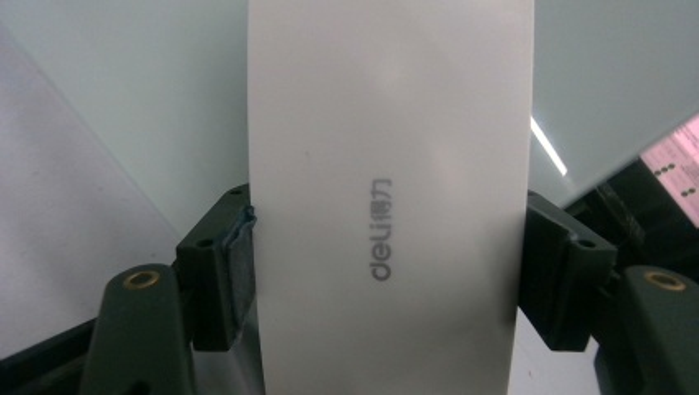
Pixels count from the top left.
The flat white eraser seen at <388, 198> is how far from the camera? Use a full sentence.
The flat white eraser seen at <388, 198> lies at roughly 3.3 inches from the camera.

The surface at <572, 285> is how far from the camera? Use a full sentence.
The surface at <572, 285> lies at roughly 2.8 inches from the camera.

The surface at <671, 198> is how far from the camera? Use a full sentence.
The surface at <671, 198> lies at roughly 49.1 inches from the camera.

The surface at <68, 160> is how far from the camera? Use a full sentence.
The surface at <68, 160> lies at roughly 4.3 inches from the camera.

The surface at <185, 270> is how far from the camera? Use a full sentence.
The surface at <185, 270> lies at roughly 2.7 inches from the camera.

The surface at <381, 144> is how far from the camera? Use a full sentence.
The surface at <381, 144> lies at roughly 3.3 inches from the camera.

